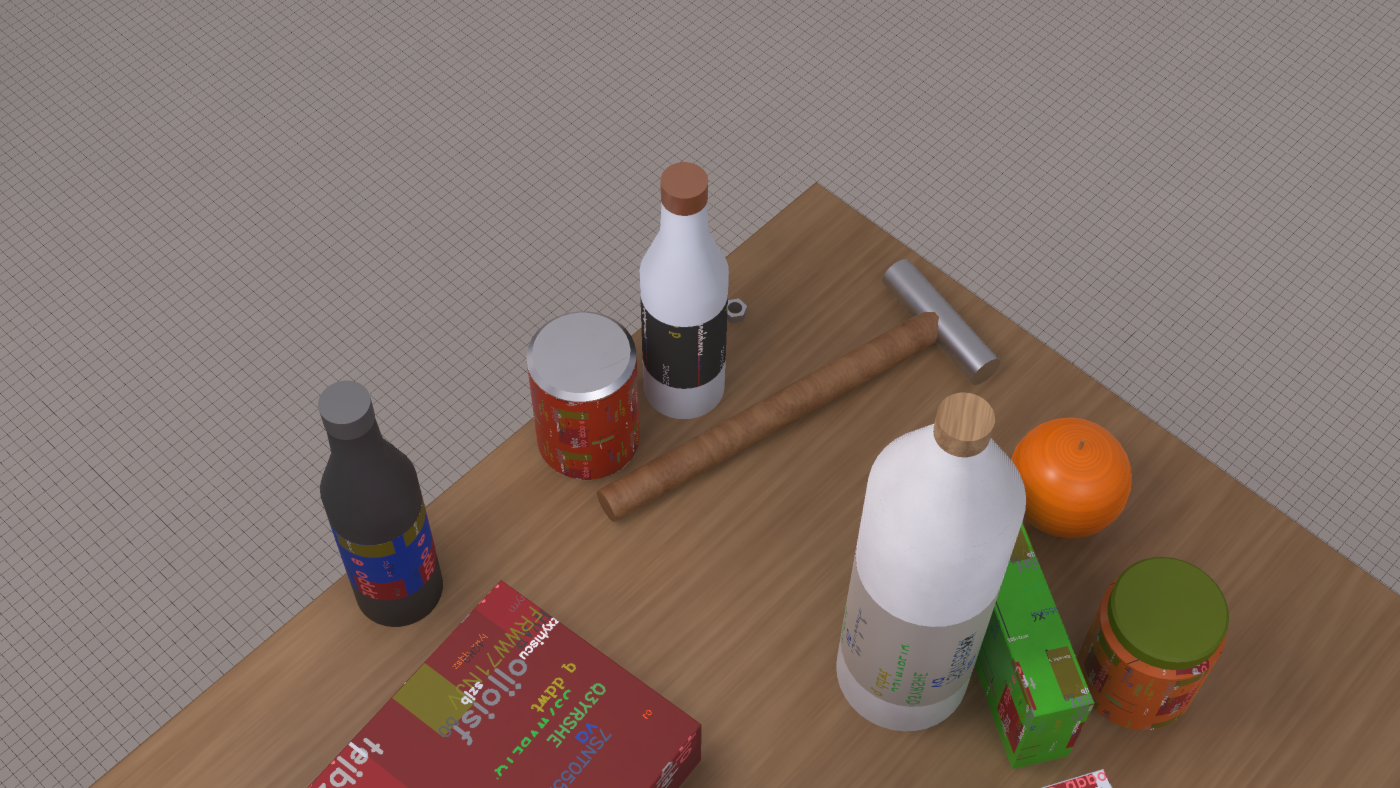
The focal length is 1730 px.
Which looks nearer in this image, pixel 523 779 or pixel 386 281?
pixel 523 779

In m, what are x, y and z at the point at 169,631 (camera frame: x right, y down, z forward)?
(-0.615, 0.275, 2.003)

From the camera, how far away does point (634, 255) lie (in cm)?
231.5

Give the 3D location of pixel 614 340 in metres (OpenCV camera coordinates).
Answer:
(-0.058, -0.036, 1.166)

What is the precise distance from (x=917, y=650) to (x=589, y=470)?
297 millimetres

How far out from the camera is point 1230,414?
2182 millimetres

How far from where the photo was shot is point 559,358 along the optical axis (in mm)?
1157

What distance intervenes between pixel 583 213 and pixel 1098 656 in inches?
54.63

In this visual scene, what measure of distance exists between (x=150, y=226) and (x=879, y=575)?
162.7 cm

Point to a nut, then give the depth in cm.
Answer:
[738,306], 131.4 cm

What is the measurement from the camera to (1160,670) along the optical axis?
3.472 ft

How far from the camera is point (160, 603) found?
79.65 inches

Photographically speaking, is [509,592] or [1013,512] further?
[509,592]

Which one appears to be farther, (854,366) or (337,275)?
(337,275)

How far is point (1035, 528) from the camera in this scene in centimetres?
121.4

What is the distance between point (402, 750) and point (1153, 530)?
539 mm

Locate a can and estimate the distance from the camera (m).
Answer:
(584, 394), 1.142 m

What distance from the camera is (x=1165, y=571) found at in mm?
1078

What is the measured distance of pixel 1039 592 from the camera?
3.576ft
